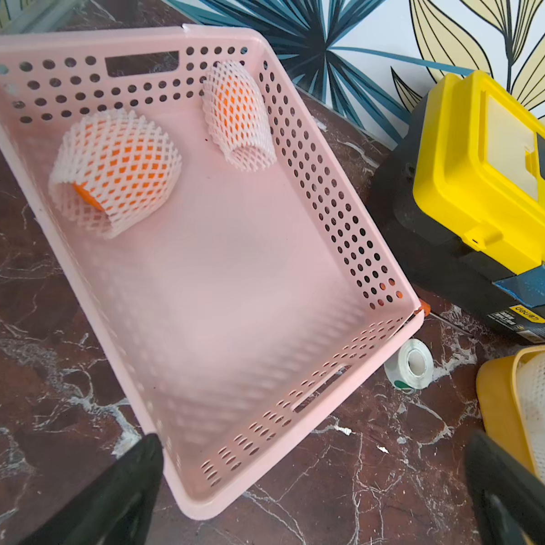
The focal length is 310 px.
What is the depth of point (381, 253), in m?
0.320
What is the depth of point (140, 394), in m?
0.192
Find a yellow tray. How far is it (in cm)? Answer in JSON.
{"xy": [497, 375], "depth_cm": 39.3}
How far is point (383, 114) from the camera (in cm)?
48.6
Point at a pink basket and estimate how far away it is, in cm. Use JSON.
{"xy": [248, 301], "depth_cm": 32.1}
